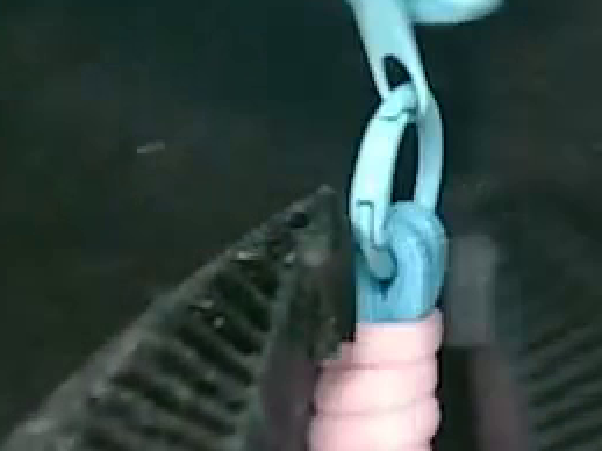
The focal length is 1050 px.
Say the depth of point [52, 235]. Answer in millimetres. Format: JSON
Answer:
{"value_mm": 138}
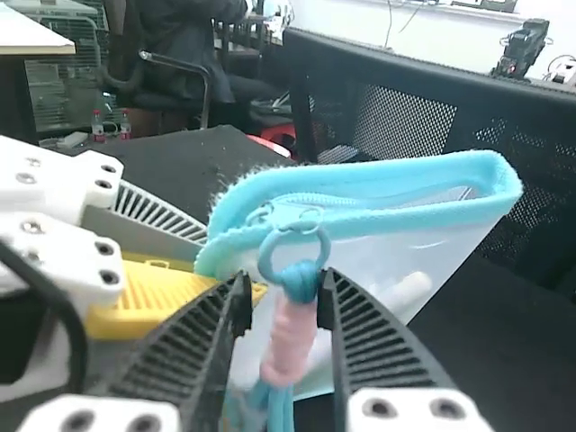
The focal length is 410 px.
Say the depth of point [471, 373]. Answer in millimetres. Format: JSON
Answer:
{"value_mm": 328}
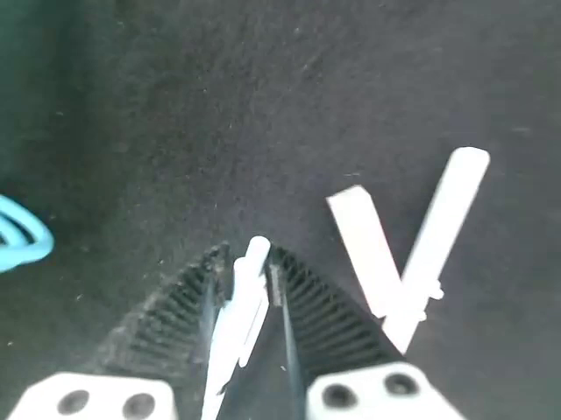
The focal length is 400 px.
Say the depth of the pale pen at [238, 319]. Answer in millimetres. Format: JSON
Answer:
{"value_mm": 131}
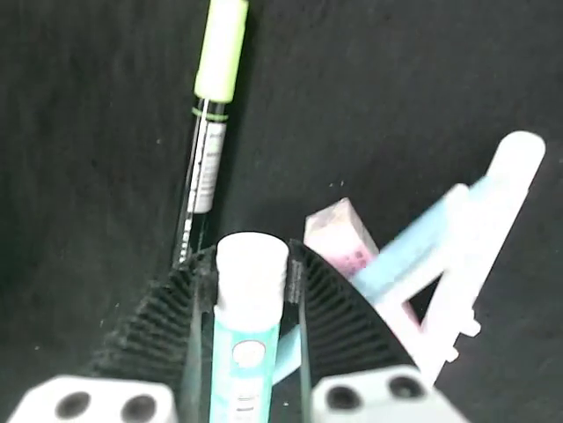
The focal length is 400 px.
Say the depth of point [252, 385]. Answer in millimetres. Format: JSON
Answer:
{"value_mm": 132}
